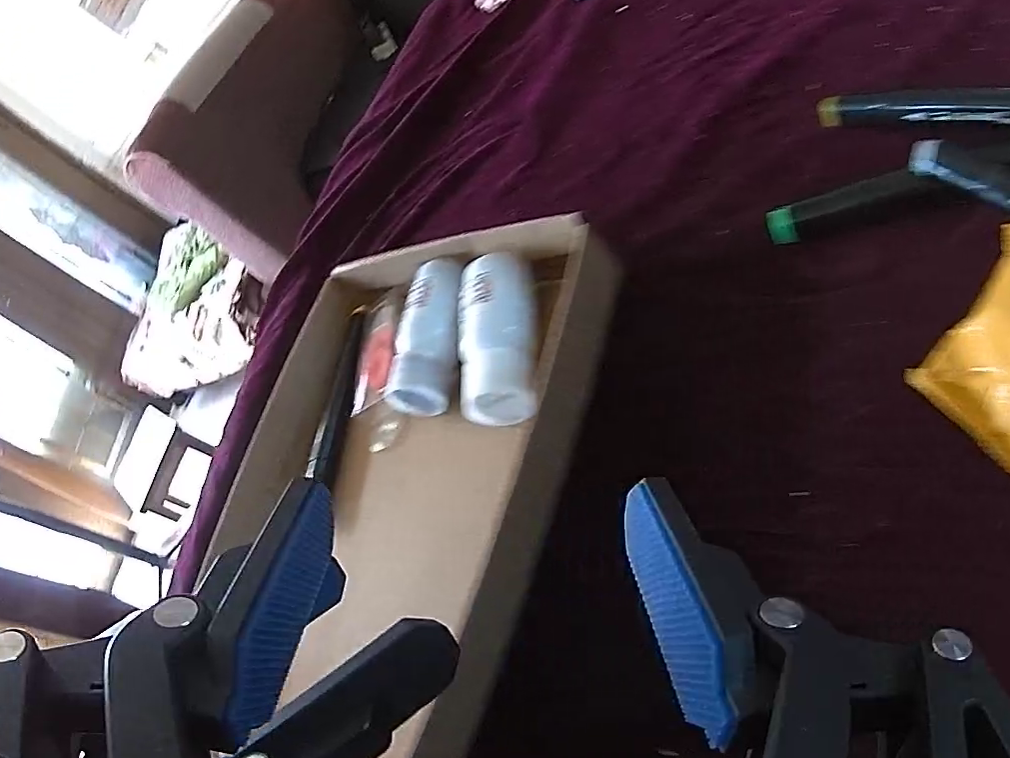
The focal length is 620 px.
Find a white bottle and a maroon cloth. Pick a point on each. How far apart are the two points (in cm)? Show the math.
White bottle: pixel (498, 292), depth ≈ 26.8 cm
Maroon cloth: pixel (681, 148), depth ≈ 28.0 cm
Offset across the image ≈ 11.7 cm
Depth offset = 28.0 − 26.8 = 1.2 cm
Distance = √(offset across the image² + depth offset²) = √(11.7² + 1.2²) = 11.8 cm
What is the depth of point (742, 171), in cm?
24.8
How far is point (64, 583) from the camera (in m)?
0.86
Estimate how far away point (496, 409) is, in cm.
25.1
